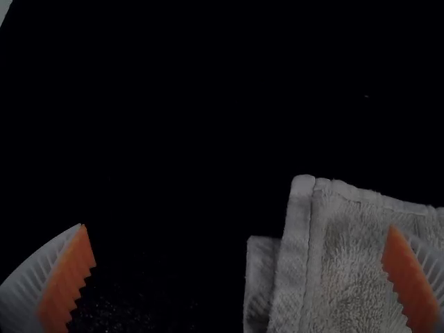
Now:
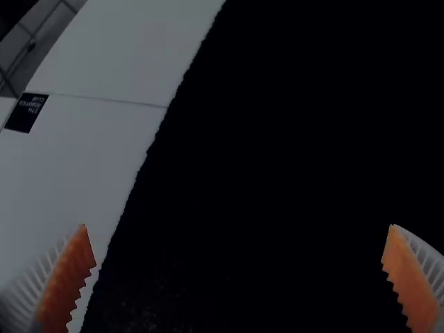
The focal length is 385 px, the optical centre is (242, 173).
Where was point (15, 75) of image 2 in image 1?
out of view
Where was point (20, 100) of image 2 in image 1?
out of view
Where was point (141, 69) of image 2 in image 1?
out of view
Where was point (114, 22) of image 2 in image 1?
out of view
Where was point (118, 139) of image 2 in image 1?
out of view
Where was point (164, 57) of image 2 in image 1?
out of view
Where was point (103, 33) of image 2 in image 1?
out of view
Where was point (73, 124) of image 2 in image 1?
out of view
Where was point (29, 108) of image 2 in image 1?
out of view
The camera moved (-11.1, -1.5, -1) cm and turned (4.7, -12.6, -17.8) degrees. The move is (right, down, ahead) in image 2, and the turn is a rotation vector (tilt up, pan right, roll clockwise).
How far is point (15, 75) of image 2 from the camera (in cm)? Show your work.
In image 1: out of view, so can't triangulate
Depth by eye ≈ 157.7 cm
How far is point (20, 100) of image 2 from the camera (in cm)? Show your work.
In image 1: out of view, so can't triangulate
Depth by eye ≈ 35.0 cm
